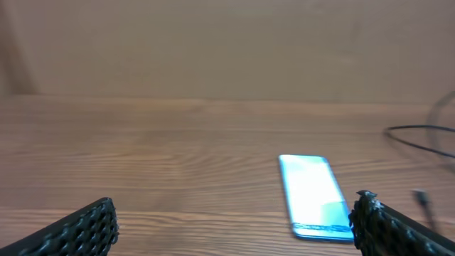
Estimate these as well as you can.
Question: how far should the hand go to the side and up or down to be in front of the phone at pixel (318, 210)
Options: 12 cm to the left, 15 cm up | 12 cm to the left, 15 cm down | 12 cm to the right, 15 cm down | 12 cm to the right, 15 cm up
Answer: 12 cm to the right, 15 cm down

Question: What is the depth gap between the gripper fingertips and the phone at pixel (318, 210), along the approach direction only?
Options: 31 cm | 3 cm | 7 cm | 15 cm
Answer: 15 cm

